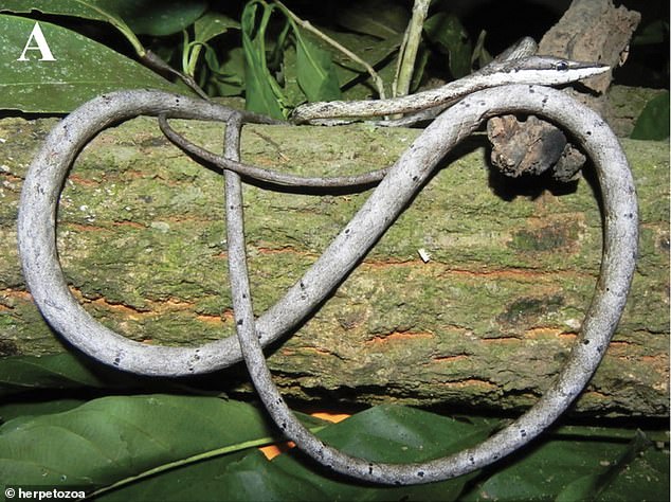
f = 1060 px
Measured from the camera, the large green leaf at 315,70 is 36.6 centimetres away.
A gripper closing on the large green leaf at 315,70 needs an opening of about 1.3 centimetres.
